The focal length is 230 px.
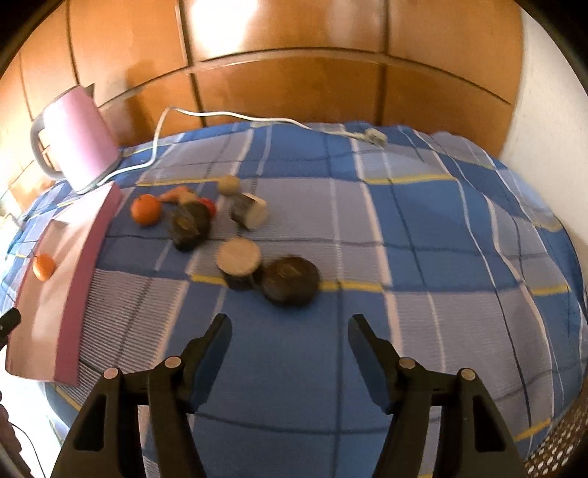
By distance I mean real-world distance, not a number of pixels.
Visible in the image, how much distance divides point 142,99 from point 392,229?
1.931 ft

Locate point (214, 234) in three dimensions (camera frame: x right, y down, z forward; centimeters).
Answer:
(-7.5, -2.2, 21.7)

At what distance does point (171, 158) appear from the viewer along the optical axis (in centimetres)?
33.9

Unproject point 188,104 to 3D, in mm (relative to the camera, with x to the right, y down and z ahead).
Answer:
(-222, -337, 380)

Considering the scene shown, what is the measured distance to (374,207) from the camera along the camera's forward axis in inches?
9.03

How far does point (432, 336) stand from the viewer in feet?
0.450

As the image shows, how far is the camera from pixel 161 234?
0.724 ft

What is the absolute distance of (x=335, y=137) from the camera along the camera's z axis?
29.1 centimetres

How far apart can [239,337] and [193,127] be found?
486 mm

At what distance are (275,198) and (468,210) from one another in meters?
0.237

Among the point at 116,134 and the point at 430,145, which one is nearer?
the point at 430,145

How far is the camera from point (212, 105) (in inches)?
15.30

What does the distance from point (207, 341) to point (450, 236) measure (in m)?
0.246

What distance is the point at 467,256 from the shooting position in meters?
0.182

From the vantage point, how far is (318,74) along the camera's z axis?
0.329 m

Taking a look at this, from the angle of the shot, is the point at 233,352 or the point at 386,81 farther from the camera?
the point at 386,81

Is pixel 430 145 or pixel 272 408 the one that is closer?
pixel 272 408
